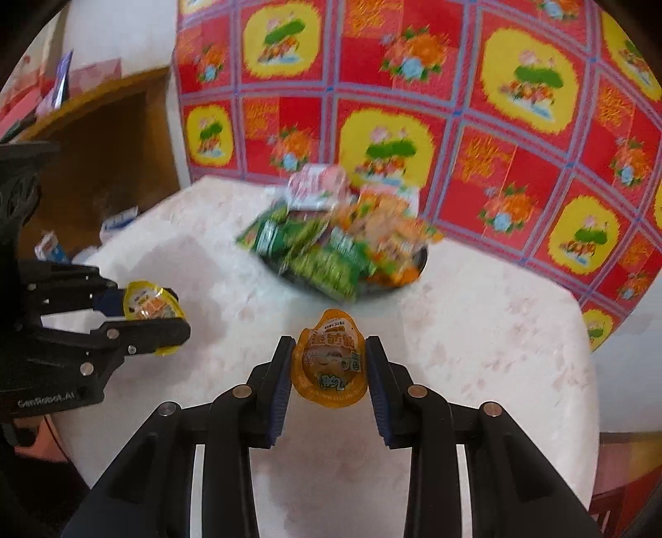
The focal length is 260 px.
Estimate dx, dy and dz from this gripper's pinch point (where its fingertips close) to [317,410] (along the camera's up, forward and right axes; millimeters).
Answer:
(-49, 18, -10)

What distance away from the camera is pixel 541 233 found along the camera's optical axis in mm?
237

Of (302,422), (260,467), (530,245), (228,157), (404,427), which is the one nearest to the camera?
(404,427)

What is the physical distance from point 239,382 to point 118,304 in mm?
97

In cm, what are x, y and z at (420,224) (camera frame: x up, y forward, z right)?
(4.4, 19.8, 7.3)

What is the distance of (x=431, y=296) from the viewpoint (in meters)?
0.225

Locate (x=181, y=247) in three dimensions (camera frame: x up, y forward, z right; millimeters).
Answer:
(34, 251, -171)

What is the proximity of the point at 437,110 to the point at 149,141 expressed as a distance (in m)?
0.490

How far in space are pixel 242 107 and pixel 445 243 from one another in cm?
33.7

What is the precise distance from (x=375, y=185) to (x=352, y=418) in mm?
257

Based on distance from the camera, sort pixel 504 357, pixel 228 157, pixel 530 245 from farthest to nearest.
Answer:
1. pixel 228 157
2. pixel 530 245
3. pixel 504 357

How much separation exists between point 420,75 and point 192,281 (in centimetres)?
31.3

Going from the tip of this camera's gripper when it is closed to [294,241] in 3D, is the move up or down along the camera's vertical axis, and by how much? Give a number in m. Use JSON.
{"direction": "up", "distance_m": 0.065}

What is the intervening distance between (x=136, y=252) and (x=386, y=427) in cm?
31.6

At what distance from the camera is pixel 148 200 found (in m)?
0.465

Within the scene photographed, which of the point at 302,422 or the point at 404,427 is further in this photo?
the point at 302,422

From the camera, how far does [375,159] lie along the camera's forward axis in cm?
28.1

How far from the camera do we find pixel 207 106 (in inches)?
11.99

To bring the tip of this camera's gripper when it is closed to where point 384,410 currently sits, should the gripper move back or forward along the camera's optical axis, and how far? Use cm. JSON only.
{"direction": "back", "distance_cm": 5.4}

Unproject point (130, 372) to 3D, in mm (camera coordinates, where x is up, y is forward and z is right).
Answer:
(-75, 144, -160)

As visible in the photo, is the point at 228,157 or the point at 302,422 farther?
the point at 228,157

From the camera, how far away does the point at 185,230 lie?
0.899ft

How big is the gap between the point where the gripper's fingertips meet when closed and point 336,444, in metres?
0.066

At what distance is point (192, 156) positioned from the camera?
1.261 ft

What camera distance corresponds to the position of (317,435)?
135 millimetres

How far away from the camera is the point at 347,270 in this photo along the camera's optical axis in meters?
0.181

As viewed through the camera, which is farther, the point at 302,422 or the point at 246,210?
the point at 246,210
